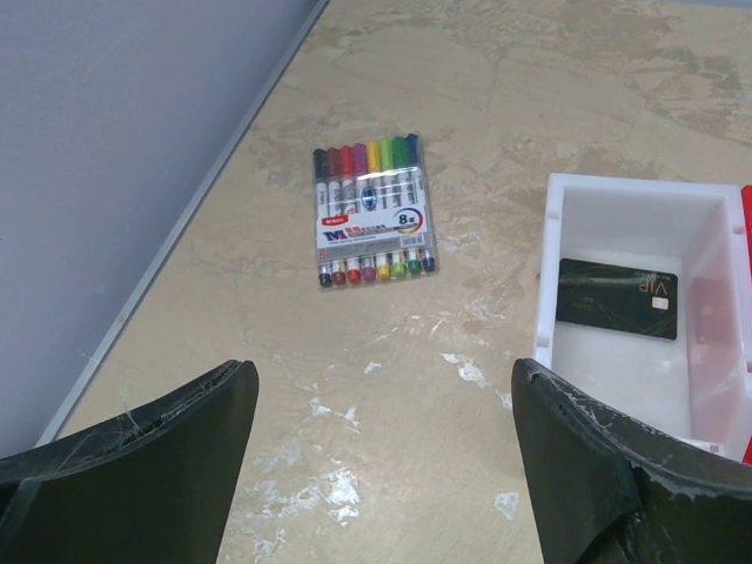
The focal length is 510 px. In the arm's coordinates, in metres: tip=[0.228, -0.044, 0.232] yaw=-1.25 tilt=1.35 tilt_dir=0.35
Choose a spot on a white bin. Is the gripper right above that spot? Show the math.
White bin: at (640, 223)
Spot straight below the gripper: (435, 483)
Error right in the image ≈ 0.154 m
Error up in the image ≈ 0.163 m
Image right, in the arm's axes = (cos(yaw), sin(yaw)) = (cos(-1.25), sin(-1.25)) = (0.315, -0.949)
Image up, in the arm's axes = (-sin(yaw), cos(yaw)) = (0.949, 0.315)
Move = error right × image right + error up × image up = 0.154 × (0.315, -0.949) + 0.163 × (0.949, 0.315) = (0.203, -0.095) m
Goal = tip + move = (0.228, -0.044) + (0.203, -0.095) = (0.431, -0.139) m
Distance to move = √(0.203² + (-0.095)²) = 0.224 m
Lined up (within 0.02 m)? 0.224 ≥ 0.02, so no
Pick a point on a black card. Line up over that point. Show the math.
Black card: at (619, 299)
Spot straight below the gripper: (435, 483)
Error right in the image ≈ 0.141 m
Error up in the image ≈ 0.124 m
Image right, in the arm's axes = (cos(yaw), sin(yaw)) = (cos(-1.25), sin(-1.25)) = (0.315, -0.949)
Image up, in the arm's axes = (-sin(yaw), cos(yaw)) = (0.949, 0.315)
Move = error right × image right + error up × image up = 0.141 × (0.315, -0.949) + 0.124 × (0.949, 0.315) = (0.162, -0.095) m
Goal = tip + move = (0.228, -0.044) + (0.162, -0.095) = (0.390, -0.139) m
Distance to move = √(0.162² + (-0.095)²) = 0.188 m
Already lined up (within 0.02 m)? 0.188 ≥ 0.02, so no
